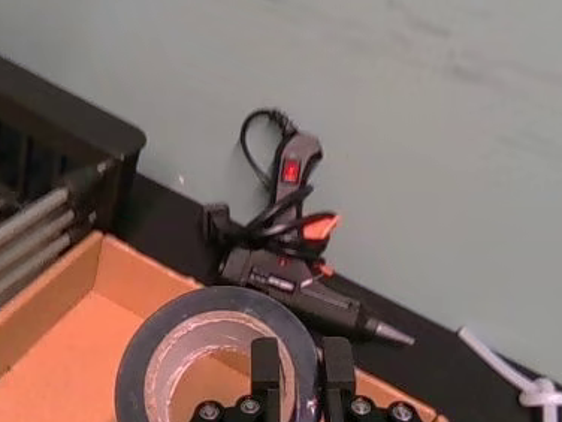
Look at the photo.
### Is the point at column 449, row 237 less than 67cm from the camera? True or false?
True

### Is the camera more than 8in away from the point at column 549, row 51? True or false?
True

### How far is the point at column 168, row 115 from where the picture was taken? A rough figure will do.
Approximately 40cm

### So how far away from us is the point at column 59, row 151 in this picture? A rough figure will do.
Approximately 30cm

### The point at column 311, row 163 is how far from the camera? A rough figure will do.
Approximately 36cm

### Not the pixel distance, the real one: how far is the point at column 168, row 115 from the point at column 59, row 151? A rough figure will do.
Approximately 11cm

